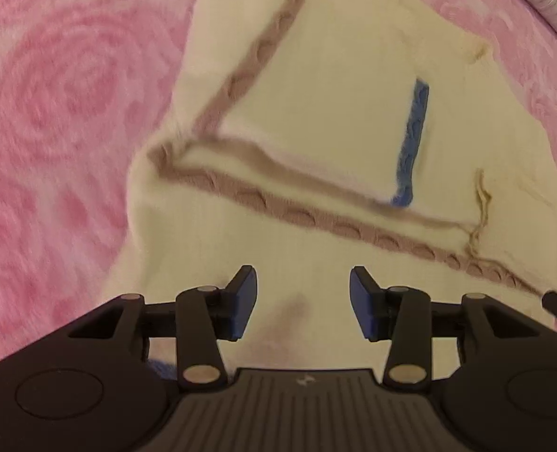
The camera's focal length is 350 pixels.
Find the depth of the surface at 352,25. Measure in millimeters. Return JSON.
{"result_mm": 264}
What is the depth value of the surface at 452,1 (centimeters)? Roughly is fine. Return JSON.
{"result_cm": 34}
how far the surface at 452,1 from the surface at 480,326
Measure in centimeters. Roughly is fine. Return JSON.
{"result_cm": 45}
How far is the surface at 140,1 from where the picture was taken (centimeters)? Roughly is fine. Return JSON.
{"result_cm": 20}
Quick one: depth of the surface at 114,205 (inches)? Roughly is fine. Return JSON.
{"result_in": 7}
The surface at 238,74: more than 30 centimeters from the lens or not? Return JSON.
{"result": false}
